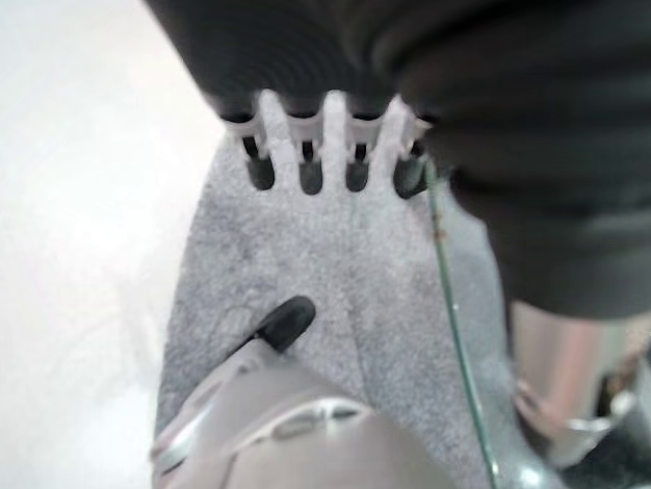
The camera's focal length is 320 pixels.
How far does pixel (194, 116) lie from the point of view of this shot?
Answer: 74.7 cm
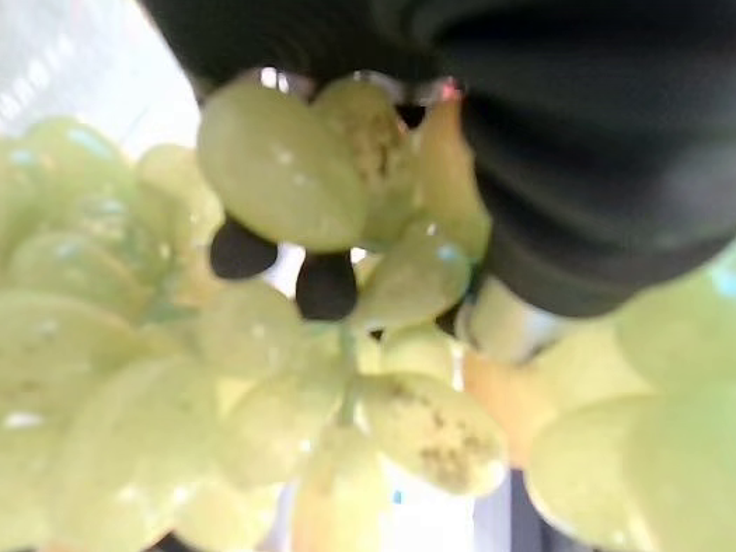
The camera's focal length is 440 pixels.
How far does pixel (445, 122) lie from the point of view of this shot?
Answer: 8.4 cm
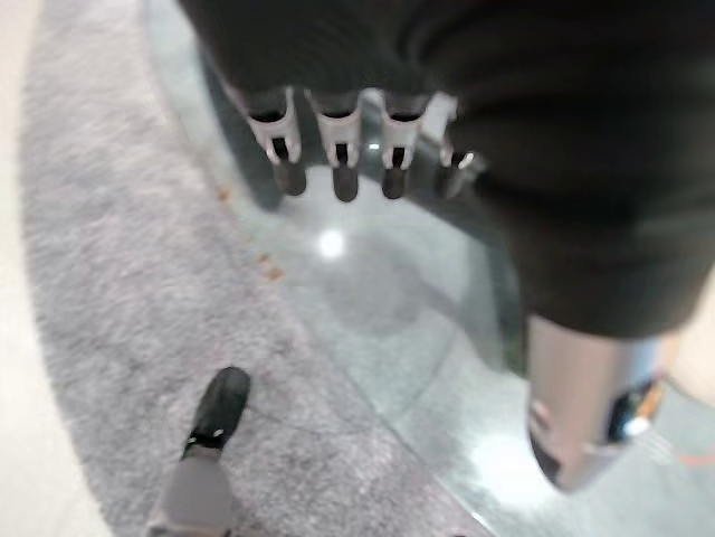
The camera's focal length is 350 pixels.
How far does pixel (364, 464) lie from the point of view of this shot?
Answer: 63.4 cm
